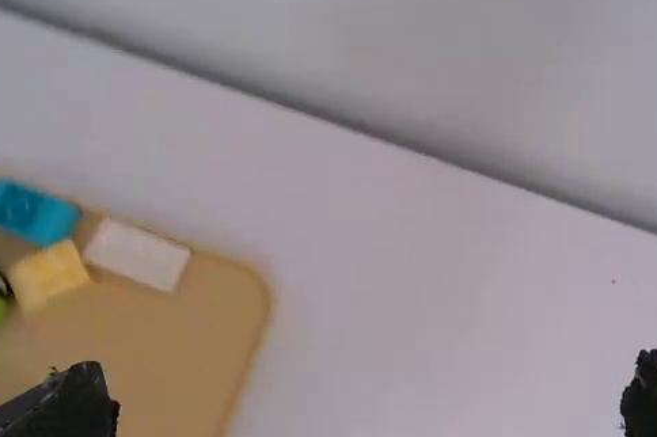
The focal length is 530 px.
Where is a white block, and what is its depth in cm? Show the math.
Location: (136, 254)
Endpoints: (90, 238), (182, 272)
Size in pixels = sqrt((182 - 90)^2 + (272 - 238)^2) = 98 px
Actual size ≈ 6.6 cm
Distance from the camera = focal length * actual size / size in pixels = 530 * 6.6 / 98 = 35.7 cm
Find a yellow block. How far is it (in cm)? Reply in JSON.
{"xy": [49, 274], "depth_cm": 34.0}
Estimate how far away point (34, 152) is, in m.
0.392
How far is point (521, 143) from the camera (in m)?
0.419
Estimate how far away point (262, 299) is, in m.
0.372
